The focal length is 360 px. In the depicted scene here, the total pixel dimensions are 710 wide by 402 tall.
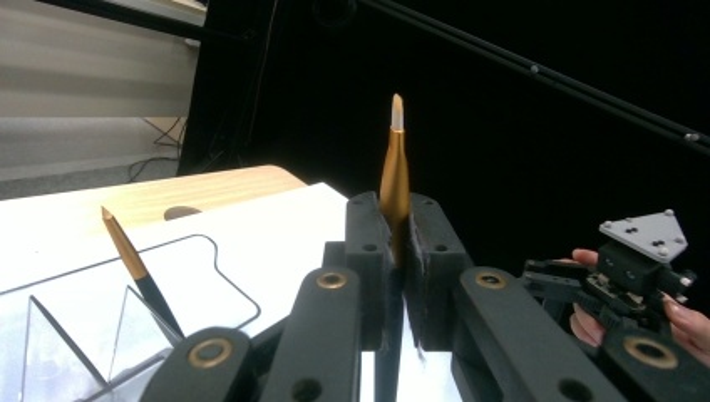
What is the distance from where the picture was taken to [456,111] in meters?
1.151

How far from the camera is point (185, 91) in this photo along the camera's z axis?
1719mm

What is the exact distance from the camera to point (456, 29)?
3.620ft

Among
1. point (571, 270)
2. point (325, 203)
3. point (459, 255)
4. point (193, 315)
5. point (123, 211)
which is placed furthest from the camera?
point (325, 203)

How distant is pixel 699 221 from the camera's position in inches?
36.38

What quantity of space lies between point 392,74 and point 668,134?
78.4 centimetres

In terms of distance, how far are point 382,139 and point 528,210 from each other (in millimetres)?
529

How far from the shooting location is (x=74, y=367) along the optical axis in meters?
0.138

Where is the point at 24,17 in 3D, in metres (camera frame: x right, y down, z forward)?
(-1.004, -0.557, 1.098)

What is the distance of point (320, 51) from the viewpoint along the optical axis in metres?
1.352

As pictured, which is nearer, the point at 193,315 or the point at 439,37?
the point at 193,315

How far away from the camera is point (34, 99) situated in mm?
1226

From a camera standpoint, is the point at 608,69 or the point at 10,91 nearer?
the point at 608,69

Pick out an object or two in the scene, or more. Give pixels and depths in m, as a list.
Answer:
- pen (396,180): 0.094 m

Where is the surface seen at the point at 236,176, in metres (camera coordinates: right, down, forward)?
(-0.185, -0.038, 0.566)

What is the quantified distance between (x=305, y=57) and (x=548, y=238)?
1.061m

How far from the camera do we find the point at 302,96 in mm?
1421

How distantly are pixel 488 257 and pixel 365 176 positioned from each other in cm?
50.7
